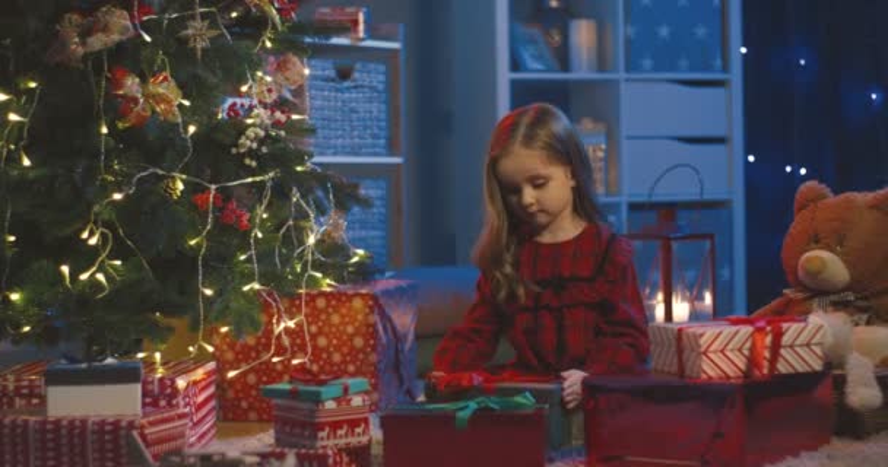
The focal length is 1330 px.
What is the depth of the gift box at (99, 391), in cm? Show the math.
Endpoints: (45, 388), (142, 388)
Physical size ≈ 17.6 cm
Size in pixels = 142 - 45 = 97 px
Distance = focal length × physical size / size in pixels = 1330 × 17.6 / 97 = 241.3 cm
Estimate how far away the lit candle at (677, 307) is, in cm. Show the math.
Endpoints: (652, 303), (690, 303)
Physical size ≈ 10.8 cm
Size in pixels = 690 - 652 = 38 px
Distance = focal length × physical size / size in pixels = 1330 × 10.8 / 38 = 378.0 cm
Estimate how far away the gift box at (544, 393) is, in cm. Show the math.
Endpoints: (428, 376), (584, 455)
Physical size ≈ 32.5 cm
Size in pixels = √((584 - 428)² + (455 - 376)²) = 175 px
Distance = focal length × physical size / size in pixels = 1330 × 32.5 / 175 = 247.0 cm
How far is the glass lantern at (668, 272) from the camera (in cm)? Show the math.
Endpoints: (669, 208), (669, 322)
Physical size ≈ 33.5 cm
Size in pixels = 322 - 208 = 114 px
Distance = focal length × physical size / size in pixels = 1330 × 33.5 / 114 = 390.8 cm
